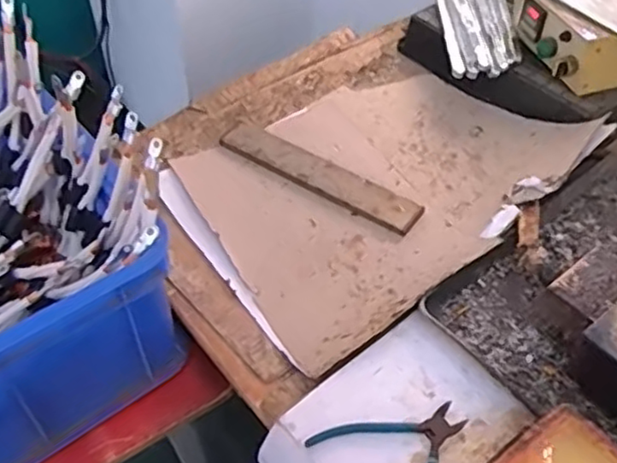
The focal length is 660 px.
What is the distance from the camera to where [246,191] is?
87.7 centimetres

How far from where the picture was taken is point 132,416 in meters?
0.707

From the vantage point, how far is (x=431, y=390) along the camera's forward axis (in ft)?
2.133

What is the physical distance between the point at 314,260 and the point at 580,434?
1.186ft

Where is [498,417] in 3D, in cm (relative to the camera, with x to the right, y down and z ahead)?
(18.2, 17.8, 62.8)

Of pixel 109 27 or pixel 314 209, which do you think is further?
pixel 109 27

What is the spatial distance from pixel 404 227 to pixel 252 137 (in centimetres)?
25.6

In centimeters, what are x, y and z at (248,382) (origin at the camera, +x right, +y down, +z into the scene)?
(-6.3, 15.9, 69.0)

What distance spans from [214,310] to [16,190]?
0.852 feet

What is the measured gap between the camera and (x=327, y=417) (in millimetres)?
628

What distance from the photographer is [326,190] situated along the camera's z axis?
0.865 metres

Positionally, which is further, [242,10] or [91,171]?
[242,10]

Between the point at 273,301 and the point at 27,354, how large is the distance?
27.6 centimetres

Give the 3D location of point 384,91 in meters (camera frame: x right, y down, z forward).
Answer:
(0.119, -0.219, 1.028)

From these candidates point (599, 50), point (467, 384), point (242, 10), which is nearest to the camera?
point (467, 384)

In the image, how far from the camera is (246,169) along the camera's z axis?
90.8 centimetres

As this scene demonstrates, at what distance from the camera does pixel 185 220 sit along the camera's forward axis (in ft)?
2.769

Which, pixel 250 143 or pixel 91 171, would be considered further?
pixel 250 143

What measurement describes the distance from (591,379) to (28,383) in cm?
54.5

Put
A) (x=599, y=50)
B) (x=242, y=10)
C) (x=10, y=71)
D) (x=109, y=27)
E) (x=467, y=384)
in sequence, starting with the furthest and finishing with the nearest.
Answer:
(x=109, y=27)
(x=242, y=10)
(x=599, y=50)
(x=10, y=71)
(x=467, y=384)

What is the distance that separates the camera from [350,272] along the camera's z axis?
78.8 cm

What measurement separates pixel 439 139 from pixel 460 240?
20.4 centimetres

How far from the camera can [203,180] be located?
0.889 metres
